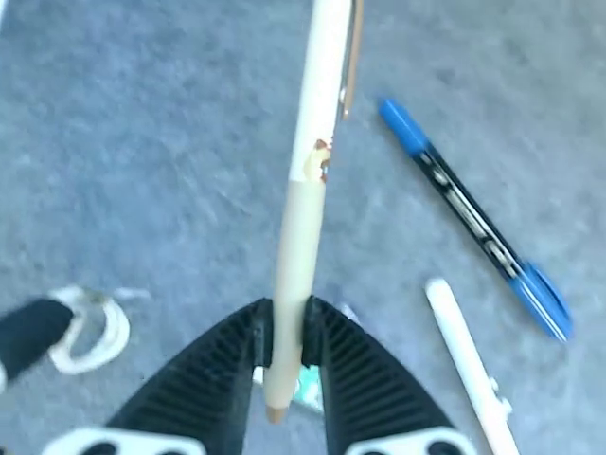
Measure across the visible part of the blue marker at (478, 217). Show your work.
True size ≈ 13.8 cm
Endpoints: (388, 100), (569, 336)
Apparent size = √((569 - 388)² + (336 - 100)²) = 297 px
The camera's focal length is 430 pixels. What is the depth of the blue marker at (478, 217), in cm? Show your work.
Depth = focal length · true size / apparent size = 430 · 13.8 / 297 = 20.0 cm
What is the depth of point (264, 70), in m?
0.183
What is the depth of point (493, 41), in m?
0.178
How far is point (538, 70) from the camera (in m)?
0.180
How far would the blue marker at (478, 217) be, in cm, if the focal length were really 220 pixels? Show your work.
Depth = focal length · true size / apparent size = 220 · 13.8 / 297 = 10.2 cm
